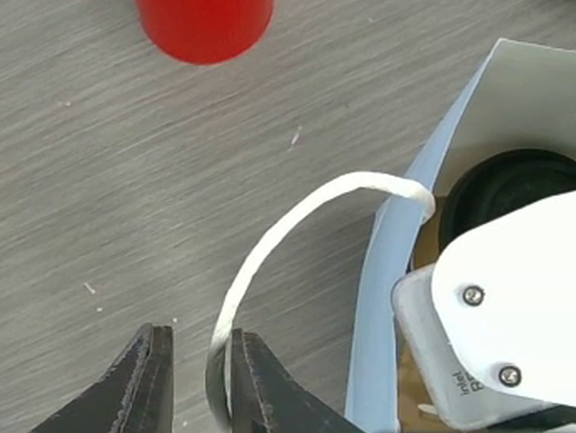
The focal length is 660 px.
Q1. In terms of distance from the camera, does the spot at pixel (490, 189) exceed the spot at pixel (490, 37)? Yes or no?
A1. No

Q2. Report the depth value at the spot at pixel (25, 22). In inches, please. Just the number.
A2. 20.1

Q3. How far away does the spot at pixel (329, 45) sit from the point where this was shot, in inches? Just the number.
A3. 20.4

Q4. Which is closer to the camera if you compare the spot at pixel (441, 295) and the spot at pixel (217, 259)?
A4. spot at pixel (441, 295)

Q5. How distant is the spot at pixel (490, 37) from the spot at pixel (441, 295), in inches? Just the number.
A5. 16.3

Q6. Tell me the distance from the viewpoint to the spot at pixel (252, 223). In inches, please. Just the number.
A6. 19.0

Q7. Tell me the distance between the spot at pixel (490, 189) and the spot at pixel (252, 223). In inches, please. Just the number.
A7. 8.2

Q8. The spot at pixel (329, 45) and the spot at pixel (217, 259): distance, in inches? Just the number.
A8. 7.3

